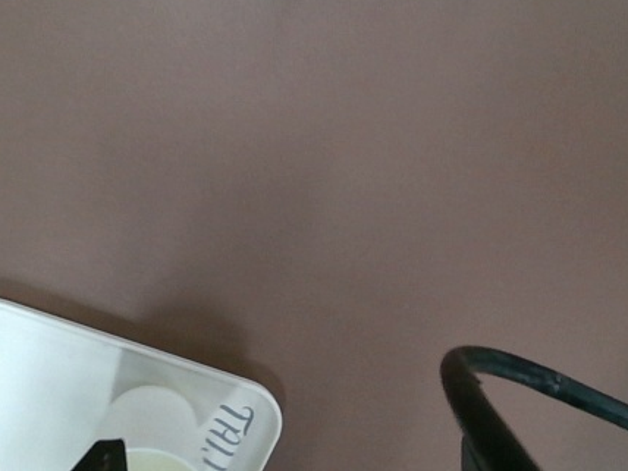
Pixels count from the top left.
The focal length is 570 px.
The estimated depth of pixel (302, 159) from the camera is 35cm.
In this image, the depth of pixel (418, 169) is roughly 36cm.
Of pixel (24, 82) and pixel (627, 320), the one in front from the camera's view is pixel (24, 82).
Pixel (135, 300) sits 35cm from the camera.
